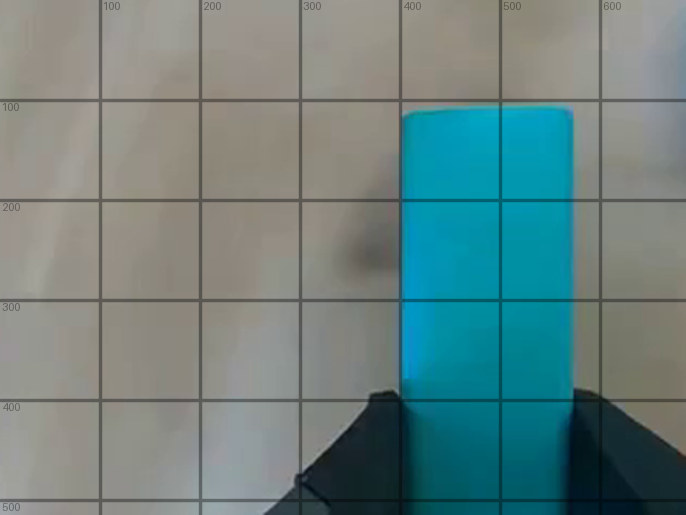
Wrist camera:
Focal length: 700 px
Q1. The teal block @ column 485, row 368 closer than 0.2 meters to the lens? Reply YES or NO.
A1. YES

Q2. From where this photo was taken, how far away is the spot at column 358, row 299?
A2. roughly 0.129 meters

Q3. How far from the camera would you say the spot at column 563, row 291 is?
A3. roughly 0.094 meters

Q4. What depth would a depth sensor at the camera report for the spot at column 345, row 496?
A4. roughly 0.069 meters

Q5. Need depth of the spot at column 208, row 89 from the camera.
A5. roughly 0.144 meters

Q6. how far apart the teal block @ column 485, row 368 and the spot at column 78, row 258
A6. roughly 0.091 meters

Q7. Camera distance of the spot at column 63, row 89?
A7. roughly 0.154 meters

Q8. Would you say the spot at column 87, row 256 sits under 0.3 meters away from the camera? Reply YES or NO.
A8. YES

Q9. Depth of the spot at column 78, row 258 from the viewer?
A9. roughly 0.148 meters

